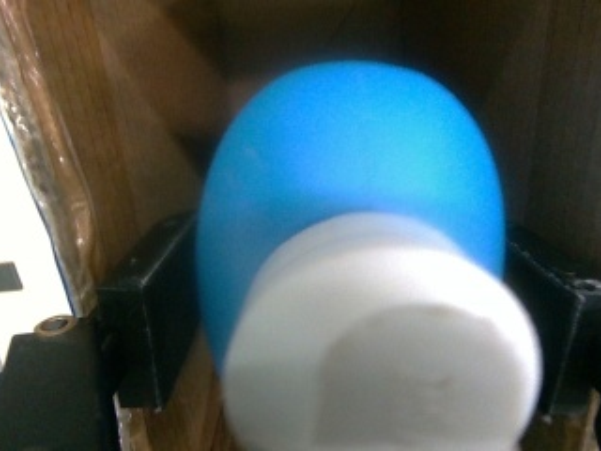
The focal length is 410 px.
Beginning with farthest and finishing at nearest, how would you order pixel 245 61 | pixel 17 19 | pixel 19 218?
1. pixel 19 218
2. pixel 245 61
3. pixel 17 19

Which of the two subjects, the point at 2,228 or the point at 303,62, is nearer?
the point at 303,62

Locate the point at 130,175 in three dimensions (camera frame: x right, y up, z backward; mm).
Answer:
(-35, 10, -82)

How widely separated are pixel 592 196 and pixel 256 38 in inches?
7.02

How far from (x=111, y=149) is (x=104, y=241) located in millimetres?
17

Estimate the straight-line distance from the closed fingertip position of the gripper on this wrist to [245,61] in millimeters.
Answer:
138

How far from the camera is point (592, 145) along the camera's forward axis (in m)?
0.068

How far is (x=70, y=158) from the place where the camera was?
0.203 ft

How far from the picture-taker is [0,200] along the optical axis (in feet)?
0.825

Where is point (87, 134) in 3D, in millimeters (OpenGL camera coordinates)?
(-35, 15, -67)

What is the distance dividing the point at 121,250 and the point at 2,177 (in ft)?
0.749

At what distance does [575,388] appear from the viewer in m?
0.069

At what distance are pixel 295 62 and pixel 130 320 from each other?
0.176m

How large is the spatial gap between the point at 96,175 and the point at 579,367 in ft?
0.287

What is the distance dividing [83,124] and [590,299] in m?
0.085

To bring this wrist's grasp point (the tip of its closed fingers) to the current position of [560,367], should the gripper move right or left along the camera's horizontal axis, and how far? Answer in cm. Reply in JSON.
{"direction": "right", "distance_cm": 3.4}

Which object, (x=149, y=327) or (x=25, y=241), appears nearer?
(x=149, y=327)

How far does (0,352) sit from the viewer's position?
0.297m

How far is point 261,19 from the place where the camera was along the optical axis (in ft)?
0.662

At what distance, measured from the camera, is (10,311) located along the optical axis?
0.282 m

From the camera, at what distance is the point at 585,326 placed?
2.53 inches

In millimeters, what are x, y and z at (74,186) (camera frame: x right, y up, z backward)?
(-35, 6, -63)

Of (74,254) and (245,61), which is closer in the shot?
(74,254)

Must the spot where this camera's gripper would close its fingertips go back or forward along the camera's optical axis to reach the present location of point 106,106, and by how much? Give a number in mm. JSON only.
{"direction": "back", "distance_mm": 39}

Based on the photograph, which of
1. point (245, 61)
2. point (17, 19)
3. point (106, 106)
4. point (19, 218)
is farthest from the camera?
point (19, 218)

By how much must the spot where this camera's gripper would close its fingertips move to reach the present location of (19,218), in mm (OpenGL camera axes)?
(-189, 11, -143)

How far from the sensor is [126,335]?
6.7cm
